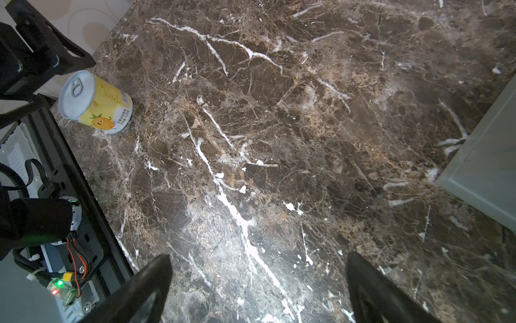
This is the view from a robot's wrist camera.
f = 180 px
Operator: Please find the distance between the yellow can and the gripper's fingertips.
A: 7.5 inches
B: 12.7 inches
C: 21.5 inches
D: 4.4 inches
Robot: B: 12.7 inches
